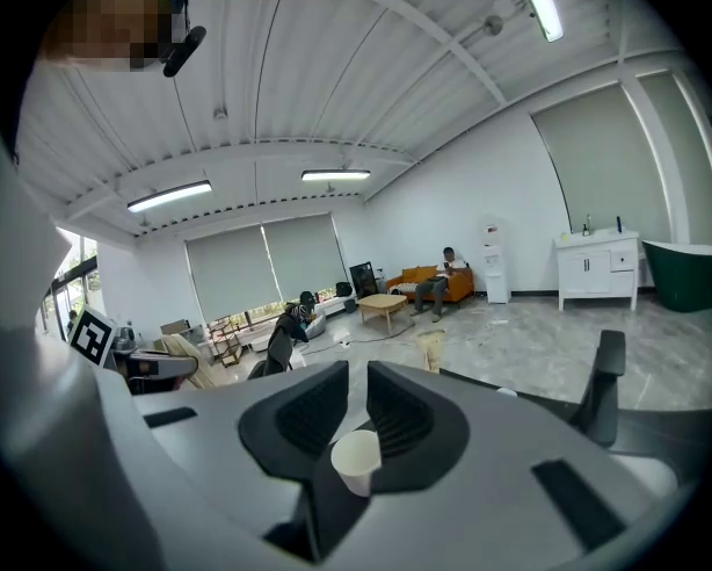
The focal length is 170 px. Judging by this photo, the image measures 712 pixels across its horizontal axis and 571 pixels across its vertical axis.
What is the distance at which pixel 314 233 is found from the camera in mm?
4259

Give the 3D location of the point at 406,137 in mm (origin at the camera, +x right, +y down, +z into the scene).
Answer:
(827, -2425, 2280)

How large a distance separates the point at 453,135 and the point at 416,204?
1494mm

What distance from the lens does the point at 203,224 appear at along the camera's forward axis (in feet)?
9.607

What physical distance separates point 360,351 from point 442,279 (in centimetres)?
168.6

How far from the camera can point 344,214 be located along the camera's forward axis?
443.5 cm

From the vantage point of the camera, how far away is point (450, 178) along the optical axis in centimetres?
250.0

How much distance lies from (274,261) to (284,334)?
2.977 metres

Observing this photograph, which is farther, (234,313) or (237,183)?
(234,313)

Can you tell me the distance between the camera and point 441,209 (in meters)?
2.866

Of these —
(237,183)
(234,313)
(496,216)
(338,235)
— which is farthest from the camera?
(338,235)

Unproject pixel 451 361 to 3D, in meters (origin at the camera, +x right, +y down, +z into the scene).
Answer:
(0.901, 0.727, 1.472)

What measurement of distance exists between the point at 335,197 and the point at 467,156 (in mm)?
3206

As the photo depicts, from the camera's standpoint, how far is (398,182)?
348.6 centimetres

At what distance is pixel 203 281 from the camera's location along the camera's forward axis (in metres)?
3.133

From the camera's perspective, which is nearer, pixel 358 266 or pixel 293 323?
pixel 293 323

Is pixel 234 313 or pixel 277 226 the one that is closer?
pixel 234 313

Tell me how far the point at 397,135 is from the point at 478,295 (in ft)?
9.926

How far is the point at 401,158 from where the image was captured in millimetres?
2703

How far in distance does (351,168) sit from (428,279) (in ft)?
8.342

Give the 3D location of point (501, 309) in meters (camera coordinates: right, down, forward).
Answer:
(2.001, 0.347, 1.997)

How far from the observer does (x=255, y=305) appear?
3.681 meters

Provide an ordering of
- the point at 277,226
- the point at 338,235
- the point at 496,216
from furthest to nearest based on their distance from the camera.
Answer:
the point at 338,235
the point at 277,226
the point at 496,216
